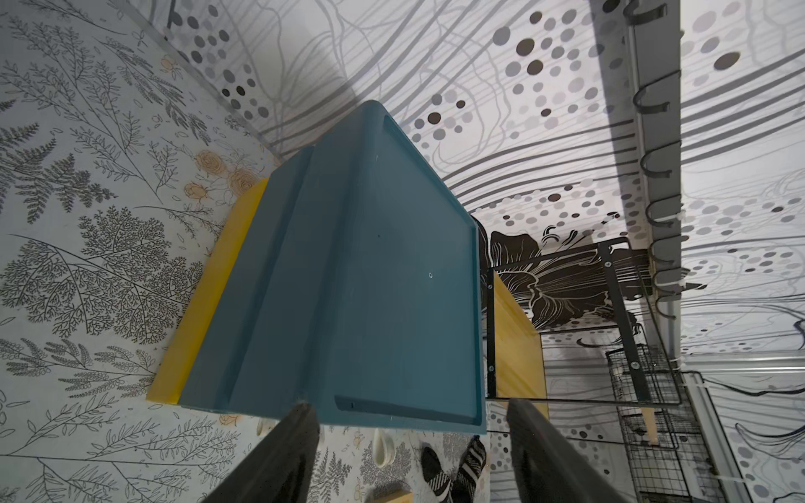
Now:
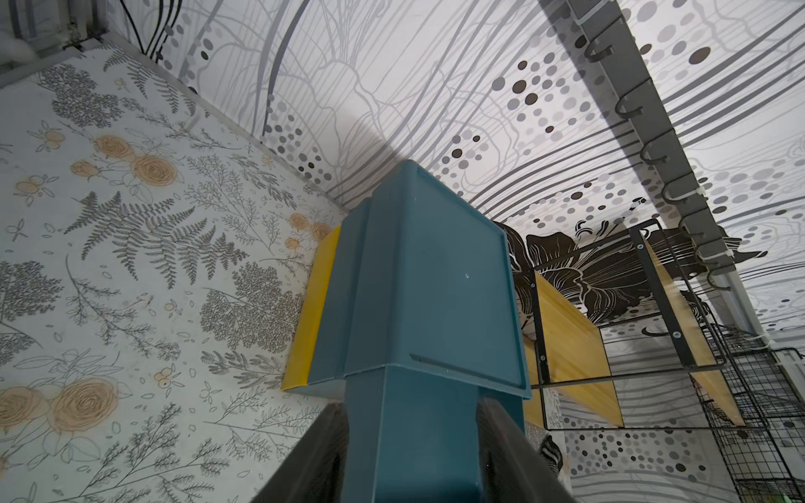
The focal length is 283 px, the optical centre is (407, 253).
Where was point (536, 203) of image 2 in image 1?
[510, 197]
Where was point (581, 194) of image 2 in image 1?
[559, 197]
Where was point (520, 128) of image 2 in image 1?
[514, 103]
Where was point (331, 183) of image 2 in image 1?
[267, 123]
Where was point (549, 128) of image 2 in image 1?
[545, 111]
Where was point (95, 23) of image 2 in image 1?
out of view
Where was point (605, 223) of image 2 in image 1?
[574, 232]
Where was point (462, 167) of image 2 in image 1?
[437, 137]
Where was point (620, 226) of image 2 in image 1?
[587, 238]
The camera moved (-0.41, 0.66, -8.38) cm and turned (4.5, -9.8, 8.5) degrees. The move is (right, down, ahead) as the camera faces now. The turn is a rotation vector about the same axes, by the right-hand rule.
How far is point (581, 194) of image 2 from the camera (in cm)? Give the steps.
In image 1: (559, 197)
Lens distortion: small
With the camera's turn undone = (559, 197) rotated by (-4.5, 9.8, -8.5) degrees = (615, 187)
Parallax in x = 615 − 581 = 34 px
Pixels from centre = 615 − 407 = 208 px
Depth = (focal length × move right − pixels from centre × move ahead) / parallax = (283 × (-0.41) − 208 × (-8.38)) / 34 = (-116.03 − (-1743.04)) / 34 = 1627.01 / 34 = 47.9 cm
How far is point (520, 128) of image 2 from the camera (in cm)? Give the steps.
In image 1: (514, 103)
Lens distortion: small, but non-square pixels can throw off triangulation
Depth ≈ 41.0 cm
